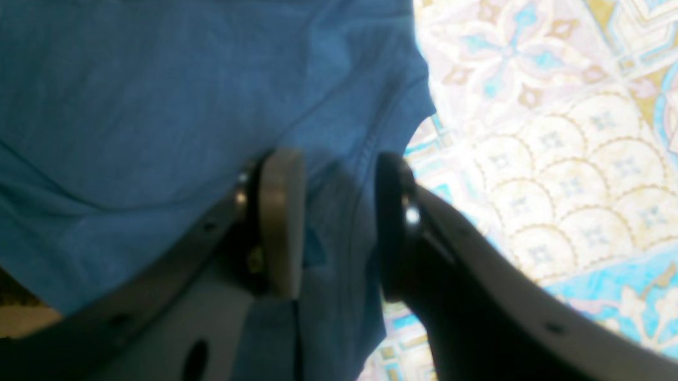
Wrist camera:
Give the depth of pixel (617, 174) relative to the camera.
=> 19.1 cm
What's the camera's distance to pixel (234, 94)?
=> 25.2 cm
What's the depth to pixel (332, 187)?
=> 20.1 cm
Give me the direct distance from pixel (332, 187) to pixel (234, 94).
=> 11.1 cm
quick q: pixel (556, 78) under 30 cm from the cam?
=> yes
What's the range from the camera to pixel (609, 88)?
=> 19.8 cm
